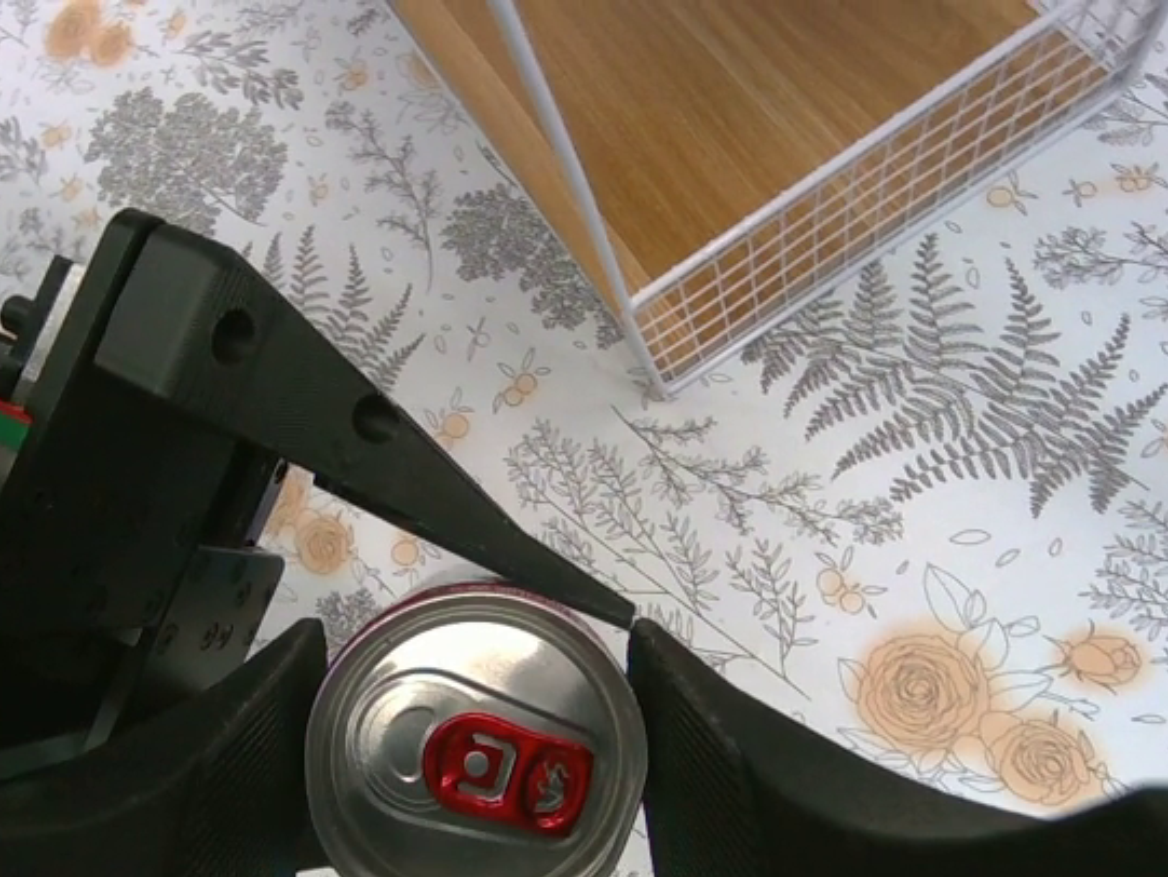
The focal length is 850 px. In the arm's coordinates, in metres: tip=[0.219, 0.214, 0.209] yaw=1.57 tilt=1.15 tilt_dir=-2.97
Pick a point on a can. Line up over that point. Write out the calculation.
Can: at (478, 757)
Where the gripper would land: (478, 637)
Error right in the image ≈ 0.007 m
Error up in the image ≈ -0.020 m
Image right, in the arm's axes = (cos(yaw), sin(yaw)) = (cos(1.57), sin(1.57)) = (0.001, 1.000)
Image up, in the arm's axes = (-sin(yaw), cos(yaw)) = (-1.000, 0.001)
Move = error right × image right + error up × image up = 0.007 × (0.001, 1.000) + (-0.020) × (-1.000, 0.001) = (0.020, 0.007) m
New position = tip + move = (0.219, 0.214) + (0.020, 0.007) = (0.239, 0.221) m
Distance to move = √(0.020² + 0.007²) = 0.021 m
Lined up before the move (within 0.02 m)? 0.021 ≥ 0.02, so no
